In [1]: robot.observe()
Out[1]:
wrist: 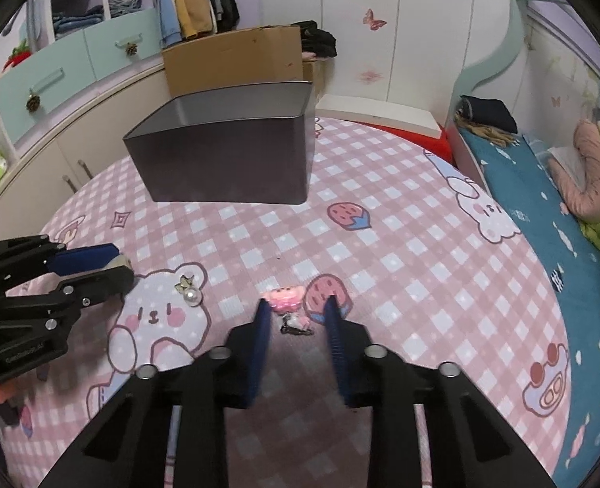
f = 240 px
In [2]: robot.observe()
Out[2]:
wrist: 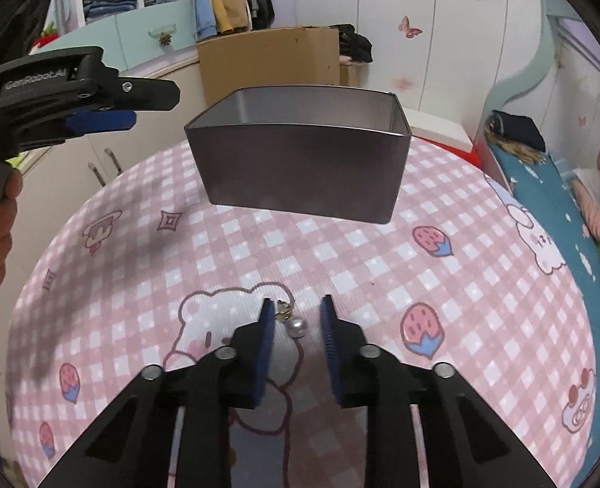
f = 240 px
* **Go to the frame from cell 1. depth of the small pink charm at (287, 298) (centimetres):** 13.1
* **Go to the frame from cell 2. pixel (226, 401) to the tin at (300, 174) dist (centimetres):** 12.9
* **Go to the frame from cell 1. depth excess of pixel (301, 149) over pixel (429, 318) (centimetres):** 2.6
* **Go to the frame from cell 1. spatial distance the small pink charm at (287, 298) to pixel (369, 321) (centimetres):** 4.6
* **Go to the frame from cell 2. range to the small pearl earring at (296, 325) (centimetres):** 11.8
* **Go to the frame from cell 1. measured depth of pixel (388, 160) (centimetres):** 21.7
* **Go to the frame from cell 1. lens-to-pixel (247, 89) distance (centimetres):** 19.4
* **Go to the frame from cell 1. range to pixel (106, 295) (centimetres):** 11.3
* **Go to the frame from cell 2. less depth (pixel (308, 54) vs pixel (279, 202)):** pixel (279, 202)
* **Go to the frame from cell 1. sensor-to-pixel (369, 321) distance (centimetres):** 12.4
